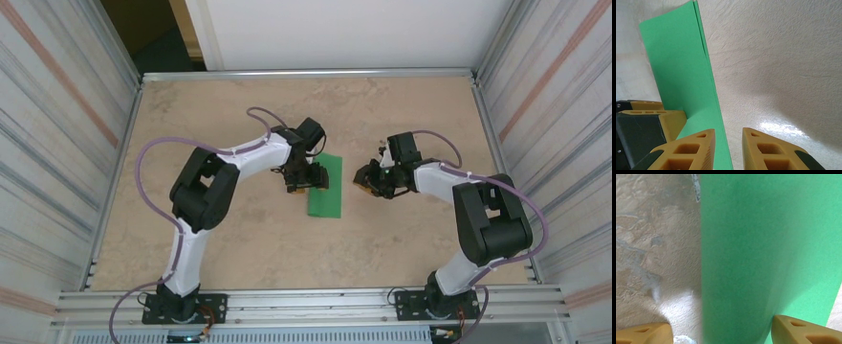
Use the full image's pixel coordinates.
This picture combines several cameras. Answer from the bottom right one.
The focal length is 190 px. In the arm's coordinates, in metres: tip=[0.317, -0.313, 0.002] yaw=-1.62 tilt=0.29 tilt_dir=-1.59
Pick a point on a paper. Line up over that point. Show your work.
Paper: at (779, 229)
Where the gripper would land: (716, 324)
Error right in the image ~ 0.028 m
Error up in the image ~ 0.048 m
Image right, in the arm's axes = (cos(yaw), sin(yaw)) = (cos(-1.62), sin(-1.62)) = (-0.049, -0.999)
Image up, in the arm's axes = (-sin(yaw), cos(yaw)) = (0.999, -0.049)
Move = error right * image right + error up * image up = 0.028 * (-0.049, -0.999) + 0.048 * (0.999, -0.049) = (0.047, -0.030) m
New position = tip + move = (0.317, -0.313) + (0.047, -0.030) = (0.364, -0.343) m
Length of the move = sqrt(0.047**2 + (-0.030)**2) = 0.056 m
Lined up to begin with (within 0.02 m)? 0.056 >= 0.02, so no
